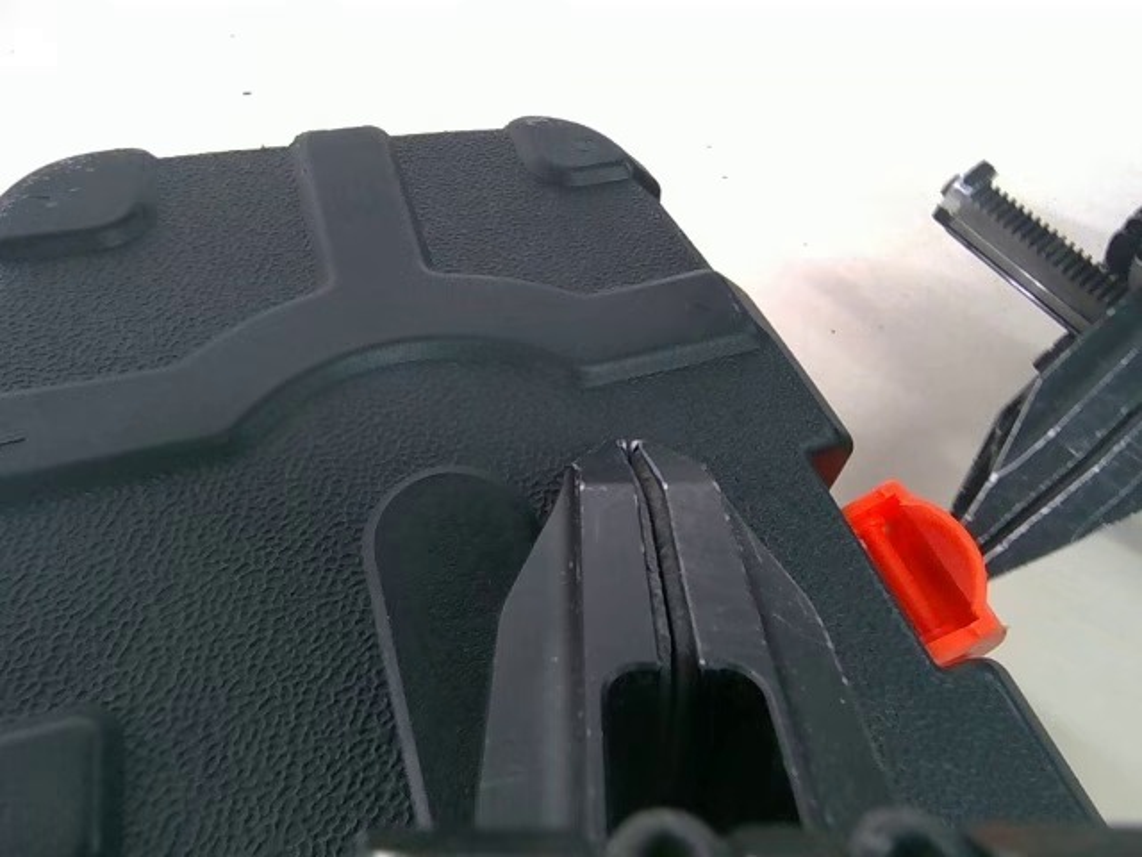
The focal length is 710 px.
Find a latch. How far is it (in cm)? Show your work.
Pixel: (918, 570)
Edges: (883, 484), (984, 654)
Size in the image = √((984 − 883)² + (654 − 484)²) = 198 px
Real size ≈ 3.1 cm
Distance from the camera = focal length × real size ÷ size in the image = 710 × 3.1 ÷ 198 = 11.1 cm
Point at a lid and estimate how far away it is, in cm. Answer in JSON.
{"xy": [268, 538], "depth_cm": 9.7}
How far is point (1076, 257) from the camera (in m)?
0.167
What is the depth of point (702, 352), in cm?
11.9
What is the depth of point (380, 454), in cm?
9.8
